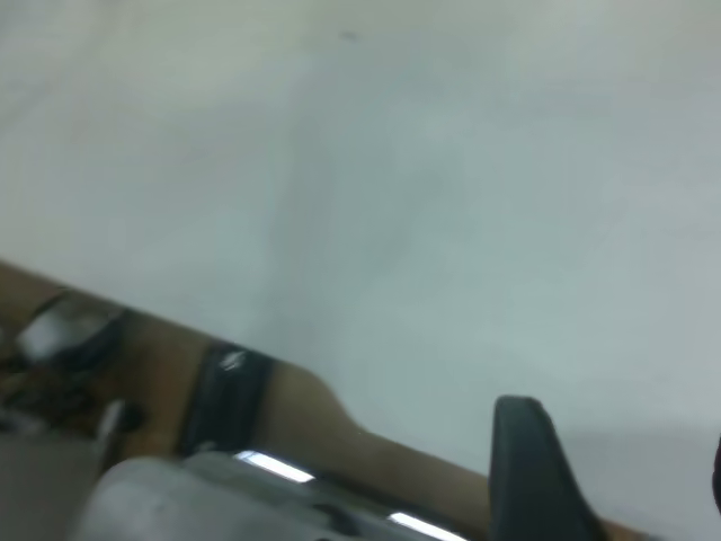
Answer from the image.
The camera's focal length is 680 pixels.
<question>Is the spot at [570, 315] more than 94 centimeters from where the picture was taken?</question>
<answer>no</answer>
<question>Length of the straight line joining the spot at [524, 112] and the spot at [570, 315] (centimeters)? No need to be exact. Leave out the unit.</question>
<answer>14</answer>
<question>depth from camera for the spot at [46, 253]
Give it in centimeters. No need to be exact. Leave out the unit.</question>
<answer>54</answer>
